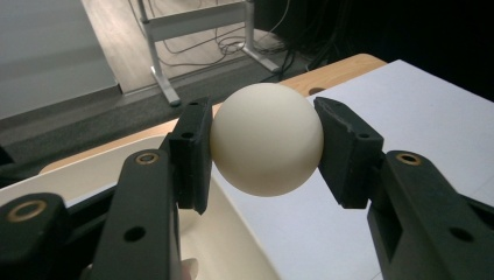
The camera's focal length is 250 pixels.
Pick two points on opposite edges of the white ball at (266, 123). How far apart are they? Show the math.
Physical size ~ 4.8 cm
Edges: (266, 83), (266, 195)
Size in pixels = 195 - 83 = 112 px
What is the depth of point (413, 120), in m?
0.47
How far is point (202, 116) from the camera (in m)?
0.10
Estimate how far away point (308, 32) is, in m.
1.87
